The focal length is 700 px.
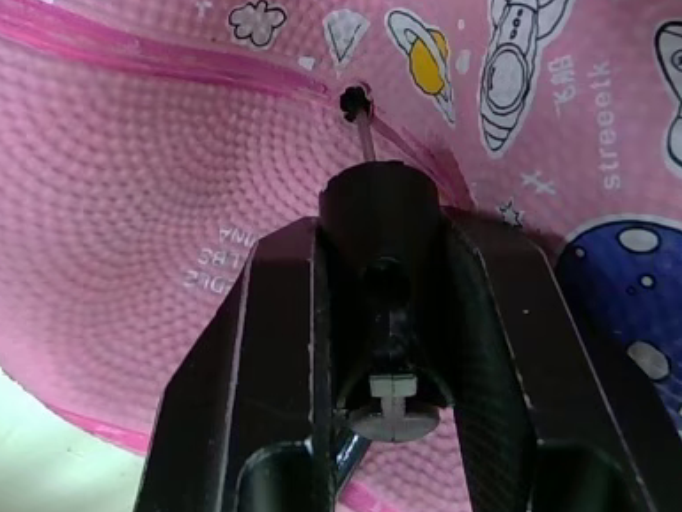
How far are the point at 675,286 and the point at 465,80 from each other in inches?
1.51

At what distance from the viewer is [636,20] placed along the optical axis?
6.7cm

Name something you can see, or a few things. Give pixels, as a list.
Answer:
- needle (365, 131)

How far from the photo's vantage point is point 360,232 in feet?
0.278

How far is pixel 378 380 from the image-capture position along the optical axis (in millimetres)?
82

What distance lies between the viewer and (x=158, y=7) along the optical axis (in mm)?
88

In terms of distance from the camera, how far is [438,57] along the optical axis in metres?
0.099

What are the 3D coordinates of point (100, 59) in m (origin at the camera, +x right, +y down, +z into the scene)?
(-0.031, -0.025, 0.086)

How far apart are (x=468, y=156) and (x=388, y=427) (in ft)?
0.123

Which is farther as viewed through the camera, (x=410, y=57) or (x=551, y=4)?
(x=410, y=57)

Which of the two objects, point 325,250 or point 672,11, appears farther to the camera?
point 325,250

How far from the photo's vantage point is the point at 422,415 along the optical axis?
0.086 meters

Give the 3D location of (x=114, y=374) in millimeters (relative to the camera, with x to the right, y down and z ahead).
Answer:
(-35, 18, 107)

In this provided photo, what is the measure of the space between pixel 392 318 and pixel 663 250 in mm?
30

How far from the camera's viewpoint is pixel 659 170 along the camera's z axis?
0.071 meters

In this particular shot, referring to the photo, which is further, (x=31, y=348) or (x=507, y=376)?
(x=31, y=348)

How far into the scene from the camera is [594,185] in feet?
0.252

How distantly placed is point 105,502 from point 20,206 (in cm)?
12.0
